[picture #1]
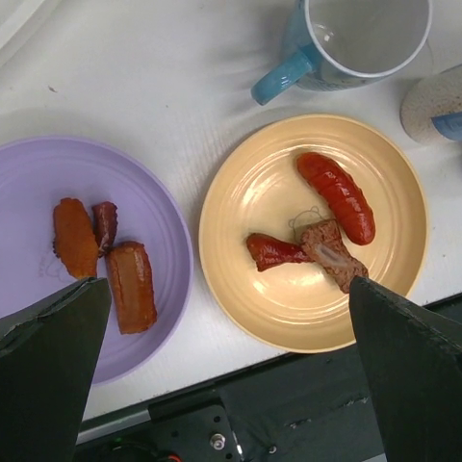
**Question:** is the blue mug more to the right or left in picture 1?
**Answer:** right

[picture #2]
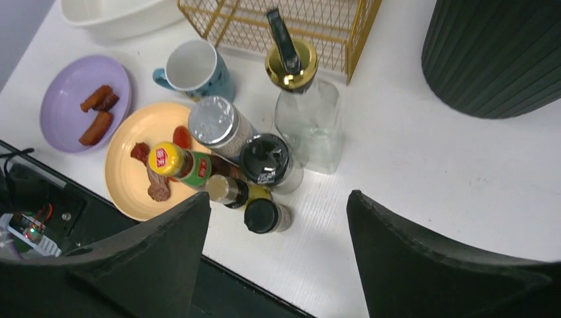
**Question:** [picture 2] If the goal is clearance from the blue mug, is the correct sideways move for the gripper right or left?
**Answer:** right

